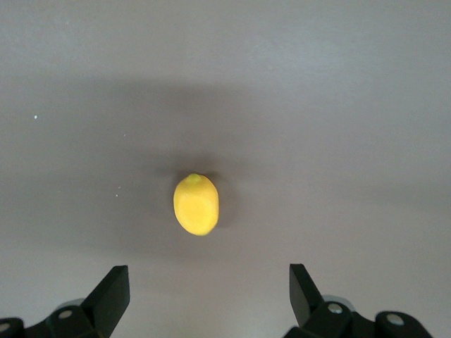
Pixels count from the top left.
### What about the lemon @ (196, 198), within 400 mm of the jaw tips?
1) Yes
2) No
1

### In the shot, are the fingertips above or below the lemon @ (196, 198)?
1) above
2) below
2

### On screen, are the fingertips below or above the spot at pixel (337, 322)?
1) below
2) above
2

